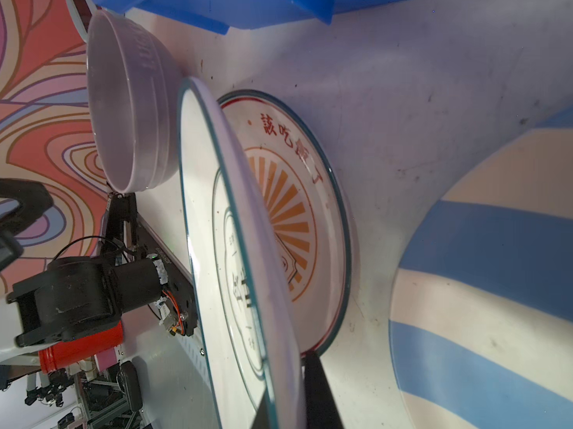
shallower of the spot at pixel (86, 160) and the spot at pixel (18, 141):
The spot at pixel (18, 141).
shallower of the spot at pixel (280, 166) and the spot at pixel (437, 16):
The spot at pixel (437, 16).
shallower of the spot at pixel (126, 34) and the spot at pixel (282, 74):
The spot at pixel (282, 74).
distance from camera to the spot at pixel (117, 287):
35.1 cm.
